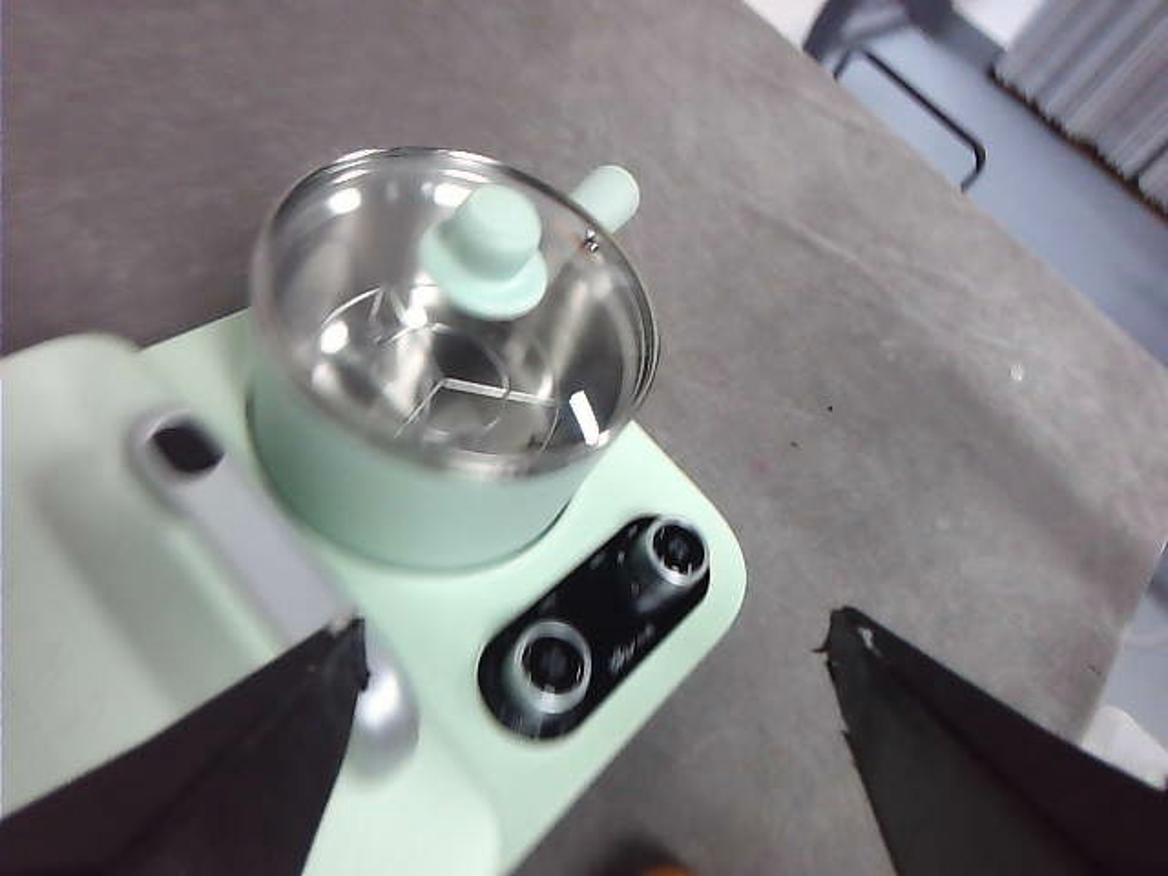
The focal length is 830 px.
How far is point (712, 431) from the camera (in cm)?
53.5
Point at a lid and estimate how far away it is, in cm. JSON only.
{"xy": [444, 300], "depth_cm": 30.3}
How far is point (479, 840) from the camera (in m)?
0.275
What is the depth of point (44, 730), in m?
0.248
